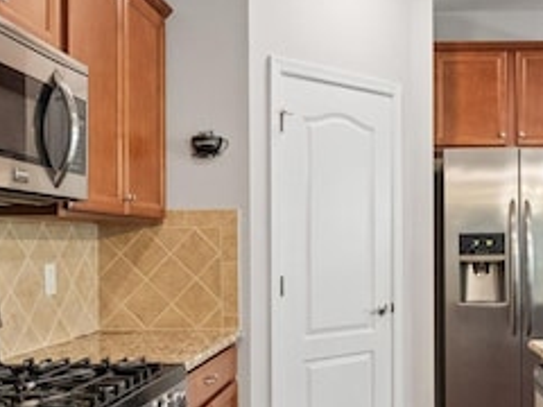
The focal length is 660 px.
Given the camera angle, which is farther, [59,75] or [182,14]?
[182,14]

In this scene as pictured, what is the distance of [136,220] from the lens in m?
2.87

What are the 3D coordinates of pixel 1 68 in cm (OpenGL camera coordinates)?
(-59, 30, -165)

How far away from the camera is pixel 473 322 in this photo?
338 centimetres

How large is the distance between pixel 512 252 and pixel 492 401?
2.64 ft

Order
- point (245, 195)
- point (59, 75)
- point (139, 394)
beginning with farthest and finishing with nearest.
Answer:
point (245, 195), point (59, 75), point (139, 394)

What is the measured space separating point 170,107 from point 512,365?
2.14m

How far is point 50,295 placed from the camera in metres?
2.63

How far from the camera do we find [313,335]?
3048 mm

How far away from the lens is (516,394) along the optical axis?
10.8ft

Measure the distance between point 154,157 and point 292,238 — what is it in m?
0.68

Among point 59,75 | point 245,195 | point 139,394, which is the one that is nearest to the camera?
point 139,394

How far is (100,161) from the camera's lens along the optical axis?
238 centimetres

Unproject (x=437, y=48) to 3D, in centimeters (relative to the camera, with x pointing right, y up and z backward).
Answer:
(95, 87, -371)

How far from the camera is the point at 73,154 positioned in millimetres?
1947

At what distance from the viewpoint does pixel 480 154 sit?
3447 millimetres

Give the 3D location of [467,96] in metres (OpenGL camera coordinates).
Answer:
(1.13, 0.61, -3.70)

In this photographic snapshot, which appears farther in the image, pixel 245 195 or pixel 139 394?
pixel 245 195

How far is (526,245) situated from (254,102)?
158 cm

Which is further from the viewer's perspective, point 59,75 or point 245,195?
point 245,195

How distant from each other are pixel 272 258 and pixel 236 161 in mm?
451

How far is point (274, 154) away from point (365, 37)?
854 millimetres

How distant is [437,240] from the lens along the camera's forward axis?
11.8 feet
